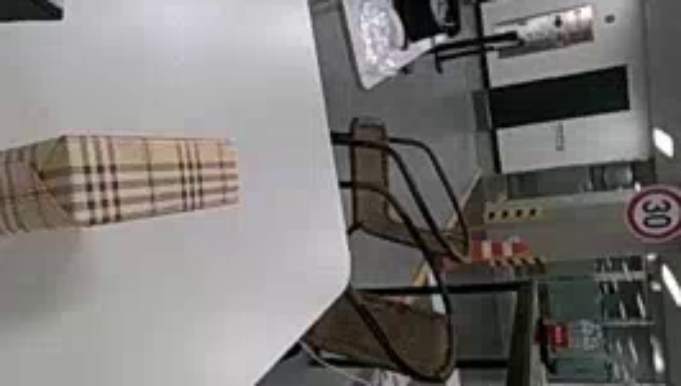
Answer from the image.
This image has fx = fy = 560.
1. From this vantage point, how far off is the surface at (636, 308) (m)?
9.74 meters
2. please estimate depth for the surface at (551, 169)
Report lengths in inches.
387 inches
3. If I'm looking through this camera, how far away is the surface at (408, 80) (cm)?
538 centimeters
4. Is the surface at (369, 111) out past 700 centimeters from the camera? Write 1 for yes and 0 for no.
0
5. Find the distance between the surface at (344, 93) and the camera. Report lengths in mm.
3341 millimeters
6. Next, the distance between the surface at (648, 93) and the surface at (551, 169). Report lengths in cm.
191 centimeters
